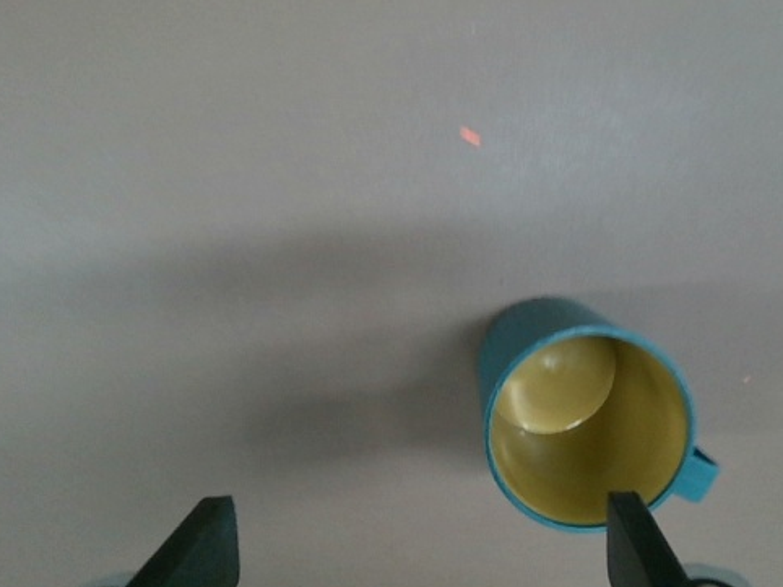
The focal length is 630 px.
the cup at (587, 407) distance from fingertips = 18.5 cm
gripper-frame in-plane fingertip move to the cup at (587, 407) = right 7.8 cm and down 2.9 cm
